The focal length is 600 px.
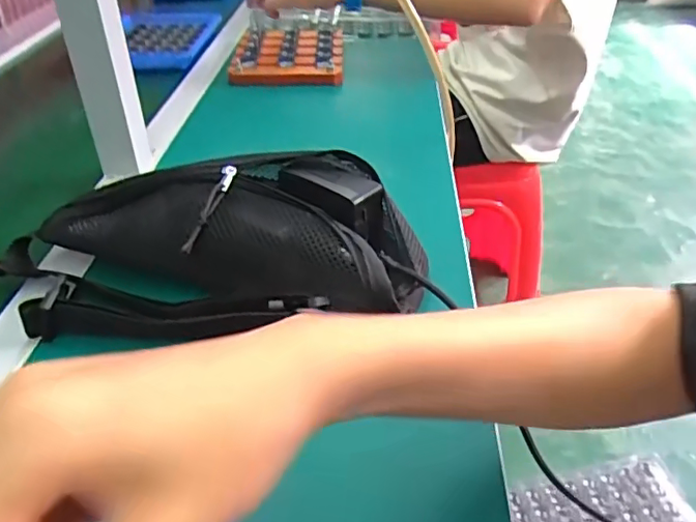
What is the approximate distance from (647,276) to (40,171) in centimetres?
151.2

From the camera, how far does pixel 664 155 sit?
1.894 meters

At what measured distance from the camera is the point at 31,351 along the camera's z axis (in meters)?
0.397

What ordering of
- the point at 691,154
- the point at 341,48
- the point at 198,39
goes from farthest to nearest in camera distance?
the point at 691,154 > the point at 198,39 > the point at 341,48

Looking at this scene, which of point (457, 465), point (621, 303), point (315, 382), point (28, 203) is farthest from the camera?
point (28, 203)

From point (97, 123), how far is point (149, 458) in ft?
1.492

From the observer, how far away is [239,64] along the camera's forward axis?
2.536 feet

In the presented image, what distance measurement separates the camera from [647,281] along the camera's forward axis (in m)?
1.629

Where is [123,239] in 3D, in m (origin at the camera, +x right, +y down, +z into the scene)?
(-0.168, -0.016, 0.451)

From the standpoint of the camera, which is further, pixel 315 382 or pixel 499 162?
pixel 499 162

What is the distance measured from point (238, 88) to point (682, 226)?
1.425 metres

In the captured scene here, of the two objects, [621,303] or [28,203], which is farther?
[28,203]

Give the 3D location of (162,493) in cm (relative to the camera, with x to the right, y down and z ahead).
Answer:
(-5.3, 6.6, 17.0)

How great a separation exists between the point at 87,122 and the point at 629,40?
8.160 feet

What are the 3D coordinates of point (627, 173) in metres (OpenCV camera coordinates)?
(0.828, -0.259, 1.784)

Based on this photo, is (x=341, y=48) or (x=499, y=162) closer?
(x=341, y=48)

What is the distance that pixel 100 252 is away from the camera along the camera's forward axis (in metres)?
0.449

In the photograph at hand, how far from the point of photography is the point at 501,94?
991 mm

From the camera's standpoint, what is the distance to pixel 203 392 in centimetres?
18.5

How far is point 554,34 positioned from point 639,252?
0.960m

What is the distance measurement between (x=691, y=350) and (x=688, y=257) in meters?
1.565

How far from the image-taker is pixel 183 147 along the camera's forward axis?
0.783 metres

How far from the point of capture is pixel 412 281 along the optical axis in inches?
16.53
